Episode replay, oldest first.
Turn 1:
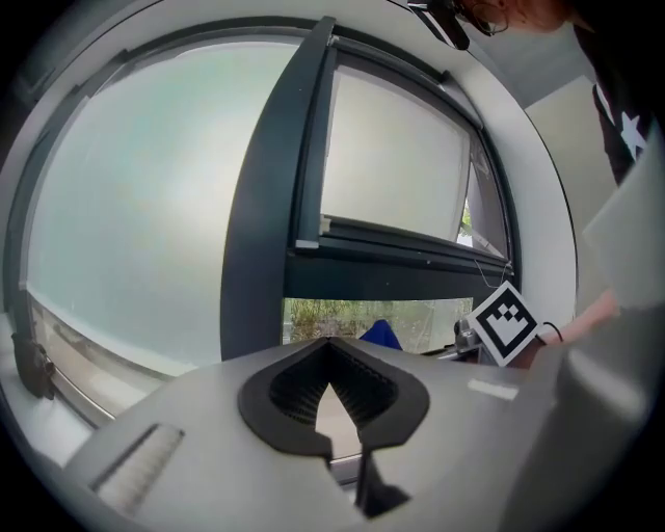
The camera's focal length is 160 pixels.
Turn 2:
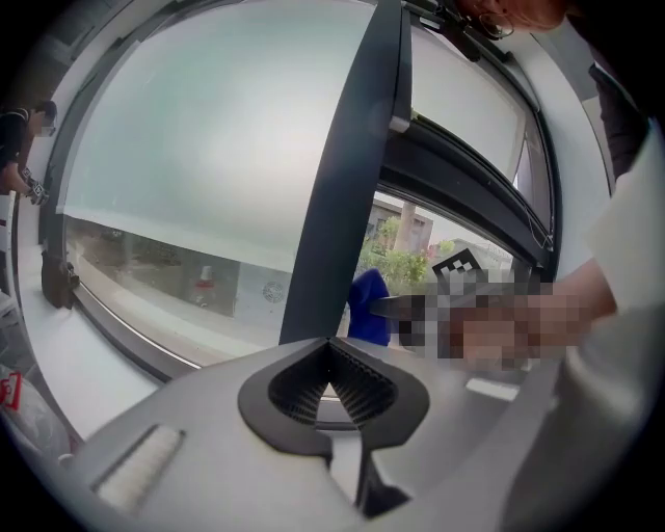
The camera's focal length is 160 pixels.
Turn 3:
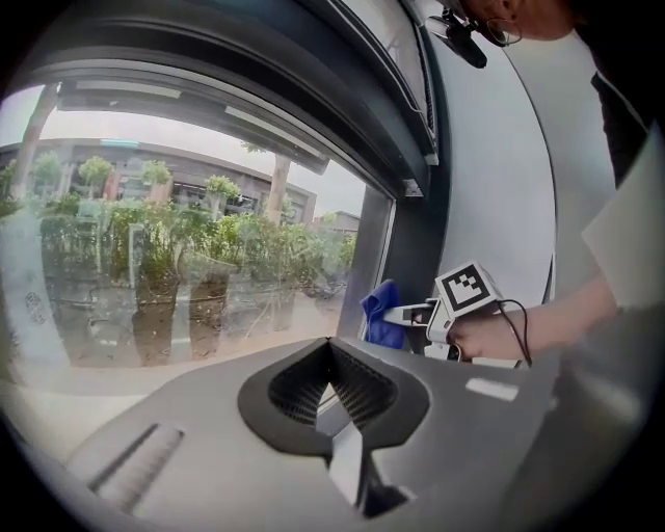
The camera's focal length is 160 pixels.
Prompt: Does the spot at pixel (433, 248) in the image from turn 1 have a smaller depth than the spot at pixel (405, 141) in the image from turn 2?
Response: no

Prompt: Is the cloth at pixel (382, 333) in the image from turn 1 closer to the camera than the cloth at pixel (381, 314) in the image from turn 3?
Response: yes

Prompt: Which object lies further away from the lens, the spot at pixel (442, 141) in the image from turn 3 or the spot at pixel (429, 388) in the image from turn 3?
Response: spot at pixel (442, 141) in the image from turn 3

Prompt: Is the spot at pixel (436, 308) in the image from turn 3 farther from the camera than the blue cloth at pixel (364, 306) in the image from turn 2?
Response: no

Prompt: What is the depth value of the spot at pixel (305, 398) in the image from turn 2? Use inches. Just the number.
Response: 3

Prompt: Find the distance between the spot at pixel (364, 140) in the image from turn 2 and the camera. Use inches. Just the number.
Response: 7

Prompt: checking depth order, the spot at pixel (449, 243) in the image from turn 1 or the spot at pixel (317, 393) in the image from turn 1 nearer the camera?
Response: spot at pixel (317, 393) in the image from turn 1

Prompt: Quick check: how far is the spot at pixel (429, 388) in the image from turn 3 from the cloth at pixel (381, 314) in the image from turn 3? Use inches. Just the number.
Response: 10

